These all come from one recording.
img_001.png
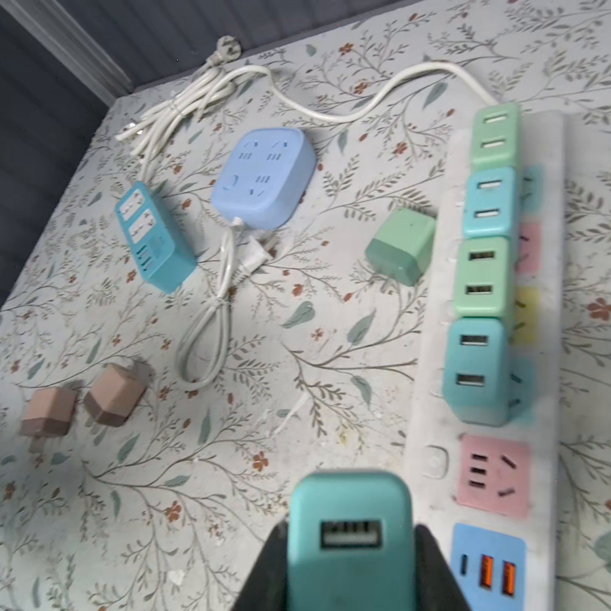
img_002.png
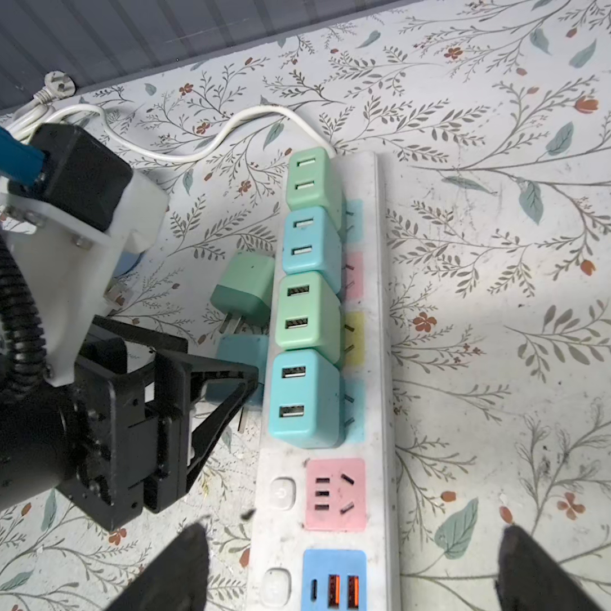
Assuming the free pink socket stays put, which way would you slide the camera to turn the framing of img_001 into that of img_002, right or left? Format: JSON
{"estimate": "right"}
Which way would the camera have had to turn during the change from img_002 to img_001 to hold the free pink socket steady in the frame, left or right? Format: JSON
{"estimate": "right"}
